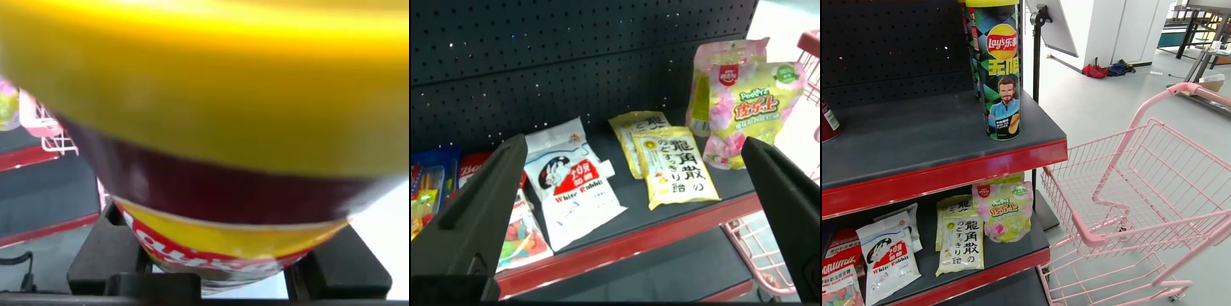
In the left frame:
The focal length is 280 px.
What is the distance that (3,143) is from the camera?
57.3 cm

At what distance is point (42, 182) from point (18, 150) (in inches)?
16.26

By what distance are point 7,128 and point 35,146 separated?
76 millimetres

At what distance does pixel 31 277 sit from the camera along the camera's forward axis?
2.926ft

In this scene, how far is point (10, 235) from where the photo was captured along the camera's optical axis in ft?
2.806

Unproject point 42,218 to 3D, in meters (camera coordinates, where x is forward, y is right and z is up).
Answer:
(0.890, -0.538, -0.220)

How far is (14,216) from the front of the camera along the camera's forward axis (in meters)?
0.879

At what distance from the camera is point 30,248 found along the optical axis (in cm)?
93.2

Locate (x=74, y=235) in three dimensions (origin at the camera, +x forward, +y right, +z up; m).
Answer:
(0.973, -0.470, -0.300)

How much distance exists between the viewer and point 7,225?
0.867 metres

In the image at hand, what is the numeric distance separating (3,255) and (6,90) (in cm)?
67.9

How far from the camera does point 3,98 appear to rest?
1.731 ft

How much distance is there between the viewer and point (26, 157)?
1.939ft

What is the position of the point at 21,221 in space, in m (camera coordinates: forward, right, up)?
(0.876, -0.603, -0.226)

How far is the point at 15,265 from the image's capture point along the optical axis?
0.892 meters
